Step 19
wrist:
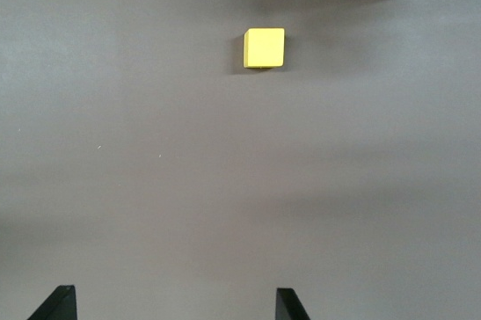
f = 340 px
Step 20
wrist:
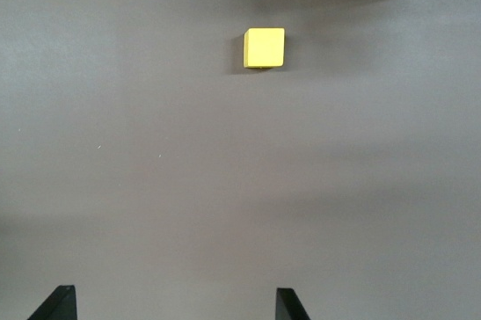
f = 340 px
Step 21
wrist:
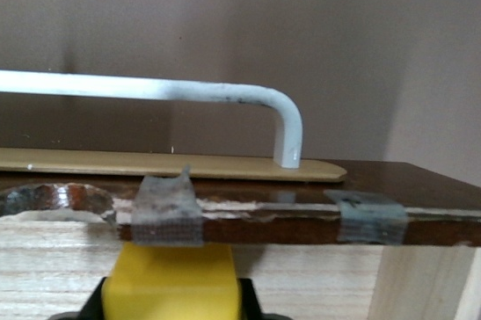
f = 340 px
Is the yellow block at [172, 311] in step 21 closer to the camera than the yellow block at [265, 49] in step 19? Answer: yes
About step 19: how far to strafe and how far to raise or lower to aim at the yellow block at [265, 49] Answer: 0.103 meters to the right and 0.195 meters up
